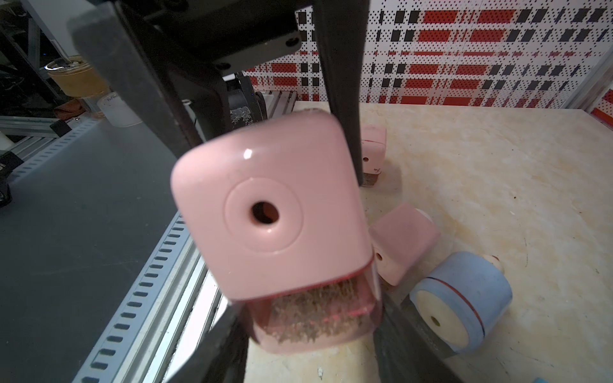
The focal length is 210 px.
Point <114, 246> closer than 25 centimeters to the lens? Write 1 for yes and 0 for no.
0

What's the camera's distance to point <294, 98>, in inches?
23.5

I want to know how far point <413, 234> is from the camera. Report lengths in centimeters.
22.5

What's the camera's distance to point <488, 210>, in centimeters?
33.7

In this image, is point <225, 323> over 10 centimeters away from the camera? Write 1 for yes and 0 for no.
0

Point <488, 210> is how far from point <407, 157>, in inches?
6.1

